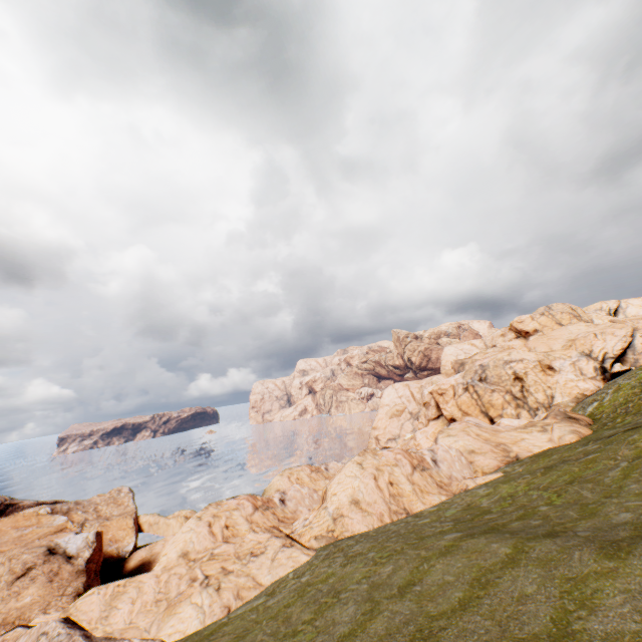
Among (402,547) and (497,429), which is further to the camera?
(497,429)

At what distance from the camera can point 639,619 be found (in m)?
7.40

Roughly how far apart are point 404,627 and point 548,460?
26.3m

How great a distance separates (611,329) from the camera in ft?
189

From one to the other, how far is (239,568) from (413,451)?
21654mm

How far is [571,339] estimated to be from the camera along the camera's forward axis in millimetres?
62562

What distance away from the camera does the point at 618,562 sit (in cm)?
953

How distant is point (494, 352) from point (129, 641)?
80488 mm

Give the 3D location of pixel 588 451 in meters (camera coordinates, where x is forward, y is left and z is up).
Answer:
(25.22, -21.00, -10.28)

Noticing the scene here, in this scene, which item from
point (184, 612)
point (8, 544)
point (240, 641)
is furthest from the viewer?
point (8, 544)

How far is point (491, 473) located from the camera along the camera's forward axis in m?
33.0

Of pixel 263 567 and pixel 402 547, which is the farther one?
pixel 263 567

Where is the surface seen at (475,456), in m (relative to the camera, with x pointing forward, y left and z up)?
(37.78, -18.24, -16.00)

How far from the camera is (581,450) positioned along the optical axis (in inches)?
1057

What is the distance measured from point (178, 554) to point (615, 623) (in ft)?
97.4

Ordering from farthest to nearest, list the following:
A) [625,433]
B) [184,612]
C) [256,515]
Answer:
[256,515] > [625,433] > [184,612]

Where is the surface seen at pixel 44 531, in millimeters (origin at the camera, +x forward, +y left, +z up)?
(39219, 33765, -25676)

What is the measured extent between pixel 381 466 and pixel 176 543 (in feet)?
63.9

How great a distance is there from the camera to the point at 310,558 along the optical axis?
22.1 m

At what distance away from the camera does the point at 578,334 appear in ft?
204

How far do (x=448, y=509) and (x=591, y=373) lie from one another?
4976 cm

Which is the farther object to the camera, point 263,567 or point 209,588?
point 263,567

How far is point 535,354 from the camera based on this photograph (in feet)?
204
